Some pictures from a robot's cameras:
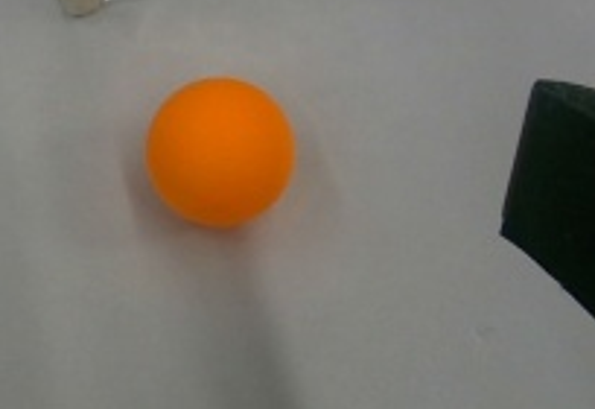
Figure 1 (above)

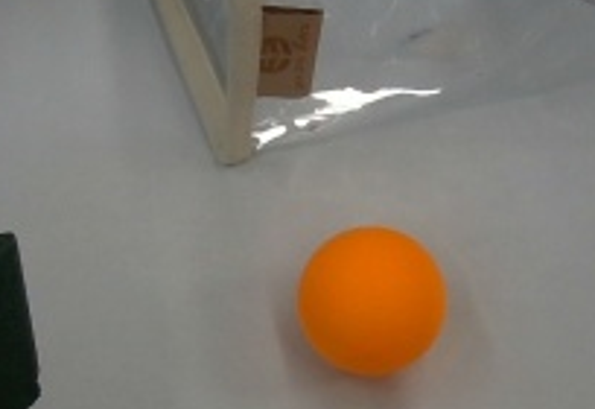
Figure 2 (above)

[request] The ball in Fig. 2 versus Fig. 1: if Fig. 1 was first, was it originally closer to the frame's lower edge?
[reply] No
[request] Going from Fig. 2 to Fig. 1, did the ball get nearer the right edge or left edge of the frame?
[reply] Left edge
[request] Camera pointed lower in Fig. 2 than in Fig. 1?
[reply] No
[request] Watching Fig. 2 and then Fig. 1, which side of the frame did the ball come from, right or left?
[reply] Right
